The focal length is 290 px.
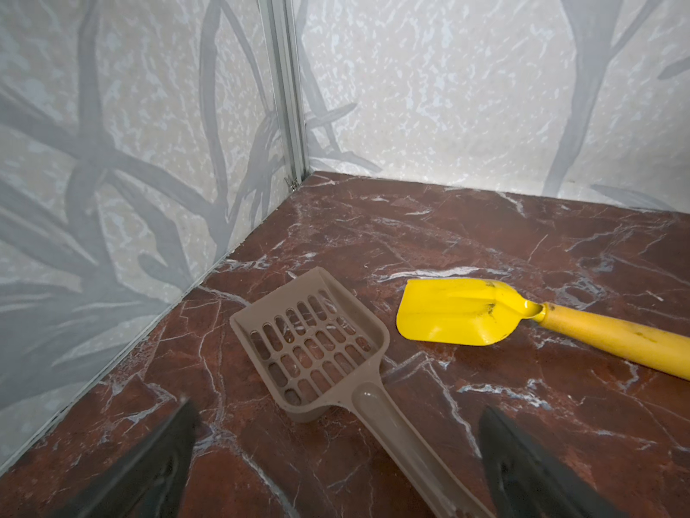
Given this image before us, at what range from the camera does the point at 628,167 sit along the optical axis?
37.5cm

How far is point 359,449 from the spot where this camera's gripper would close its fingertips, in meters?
0.10

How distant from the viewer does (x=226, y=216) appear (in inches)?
15.73

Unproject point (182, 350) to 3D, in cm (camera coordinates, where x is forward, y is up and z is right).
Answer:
(23.1, -6.9, -13.2)

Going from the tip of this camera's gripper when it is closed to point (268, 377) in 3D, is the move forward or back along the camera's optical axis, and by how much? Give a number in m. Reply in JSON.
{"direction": "forward", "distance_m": 0.091}

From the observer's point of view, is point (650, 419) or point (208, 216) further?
point (208, 216)

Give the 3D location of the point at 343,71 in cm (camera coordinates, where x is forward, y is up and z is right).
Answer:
(42.7, 25.8, -0.3)

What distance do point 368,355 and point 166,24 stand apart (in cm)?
34.7

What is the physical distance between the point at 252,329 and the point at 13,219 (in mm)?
186

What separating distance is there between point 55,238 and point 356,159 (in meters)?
0.39

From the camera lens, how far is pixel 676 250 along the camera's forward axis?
11.70 inches

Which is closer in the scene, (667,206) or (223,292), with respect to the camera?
(223,292)

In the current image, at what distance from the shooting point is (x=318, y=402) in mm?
173

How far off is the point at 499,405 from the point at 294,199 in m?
0.33

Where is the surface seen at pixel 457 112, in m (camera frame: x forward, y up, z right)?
(0.407, 0.190, 0.155)

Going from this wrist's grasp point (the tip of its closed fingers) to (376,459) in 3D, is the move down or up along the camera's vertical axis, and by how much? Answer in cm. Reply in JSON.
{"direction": "down", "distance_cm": 5.8}

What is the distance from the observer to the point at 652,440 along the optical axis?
17.4cm

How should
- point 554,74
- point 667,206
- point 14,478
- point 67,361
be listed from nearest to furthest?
point 14,478 → point 67,361 → point 554,74 → point 667,206

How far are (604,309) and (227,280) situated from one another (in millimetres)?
337

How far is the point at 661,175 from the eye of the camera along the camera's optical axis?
36.8cm

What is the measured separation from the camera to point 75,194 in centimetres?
23.4

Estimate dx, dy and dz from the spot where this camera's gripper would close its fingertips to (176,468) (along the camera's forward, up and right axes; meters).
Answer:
(-0.011, -0.006, -0.046)

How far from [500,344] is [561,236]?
172 millimetres

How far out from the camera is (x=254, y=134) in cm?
42.4

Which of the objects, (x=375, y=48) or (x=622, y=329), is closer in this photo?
(x=622, y=329)

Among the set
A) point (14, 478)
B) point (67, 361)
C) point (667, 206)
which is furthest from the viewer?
point (667, 206)

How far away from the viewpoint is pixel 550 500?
65mm
